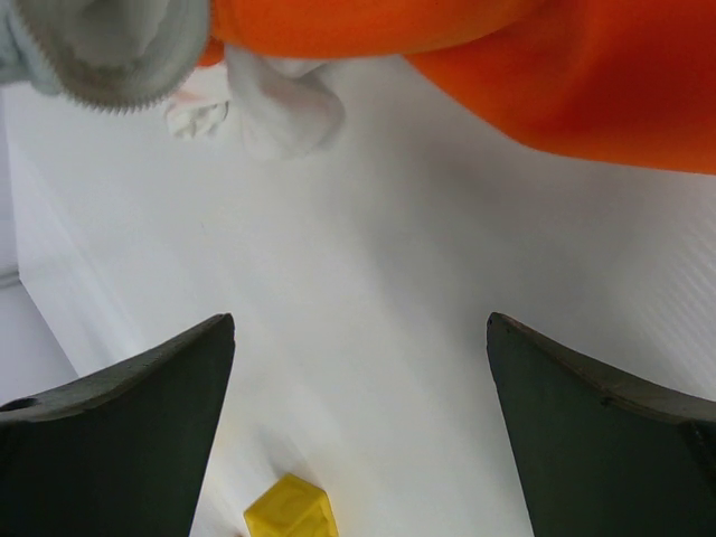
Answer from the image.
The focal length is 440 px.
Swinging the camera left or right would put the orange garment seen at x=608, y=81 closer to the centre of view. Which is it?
right
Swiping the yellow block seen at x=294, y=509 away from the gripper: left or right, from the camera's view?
left
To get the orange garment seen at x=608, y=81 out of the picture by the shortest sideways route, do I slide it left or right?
right
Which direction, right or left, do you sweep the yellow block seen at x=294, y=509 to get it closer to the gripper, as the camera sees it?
right
